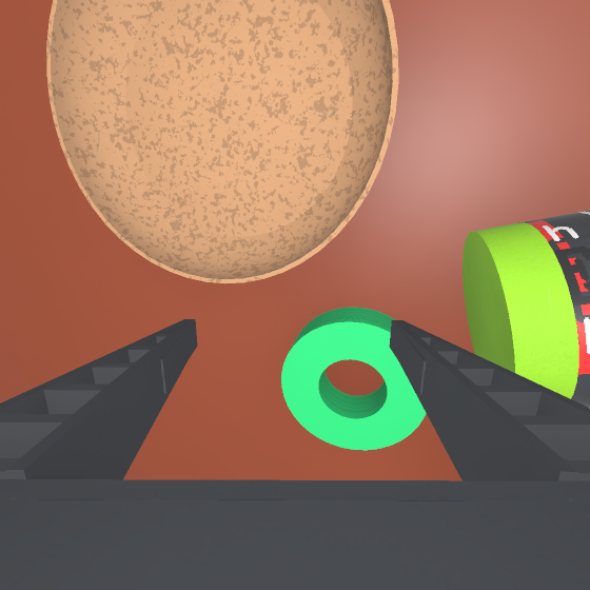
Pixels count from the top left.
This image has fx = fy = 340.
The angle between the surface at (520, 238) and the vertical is 21 degrees.
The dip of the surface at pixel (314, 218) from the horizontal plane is 43 degrees.
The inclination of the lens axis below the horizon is 67 degrees.
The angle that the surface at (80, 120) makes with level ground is 67 degrees.
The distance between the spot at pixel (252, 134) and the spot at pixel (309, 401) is 12.6 cm.
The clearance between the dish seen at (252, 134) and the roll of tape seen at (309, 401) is 3.2 cm.
